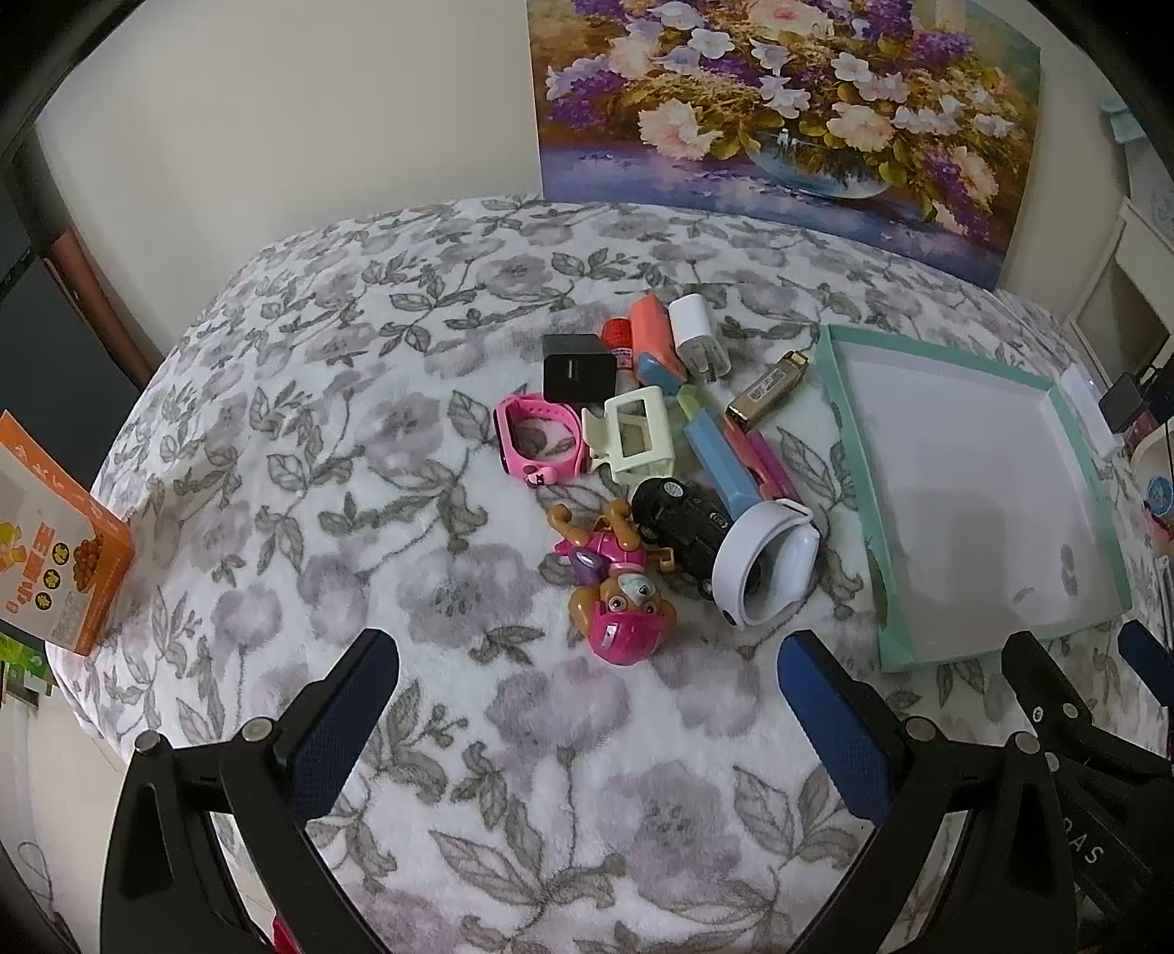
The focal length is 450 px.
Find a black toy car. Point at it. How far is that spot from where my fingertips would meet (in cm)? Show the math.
Where the fingertips would meet: at (584, 622), depth ≈ 13.1 cm
Black toy car: at (674, 514), depth ≈ 21.7 cm
Ahead = object depth − fingertip depth = 21.7 − 13.1 = 8.6 cm
Right of the fingertips ≈ 4.4 cm
Down from the fingertips ≈ -3.0 cm
Distance = √(ahead² + right² + down²) = √(8.6² + 4.4² + (-3.0)²) = 10.1 cm
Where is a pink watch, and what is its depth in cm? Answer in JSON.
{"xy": [519, 405], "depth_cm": 27.5}
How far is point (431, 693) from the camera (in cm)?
20.4
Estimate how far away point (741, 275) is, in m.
0.35
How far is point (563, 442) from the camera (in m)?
0.27
